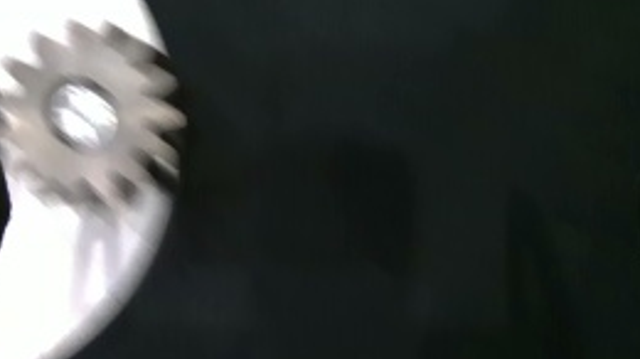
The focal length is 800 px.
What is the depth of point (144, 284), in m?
0.204
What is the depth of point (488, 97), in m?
0.194
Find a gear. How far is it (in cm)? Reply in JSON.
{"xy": [80, 129], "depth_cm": 18.3}
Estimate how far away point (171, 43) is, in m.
0.200
